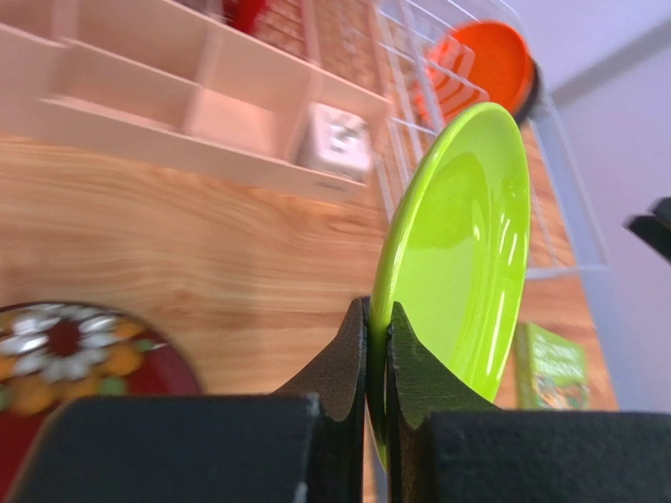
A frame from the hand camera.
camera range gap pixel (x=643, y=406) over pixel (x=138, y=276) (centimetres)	39
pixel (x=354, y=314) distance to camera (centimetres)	13
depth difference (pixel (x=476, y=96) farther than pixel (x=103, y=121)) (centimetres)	27
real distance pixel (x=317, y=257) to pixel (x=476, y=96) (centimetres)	32
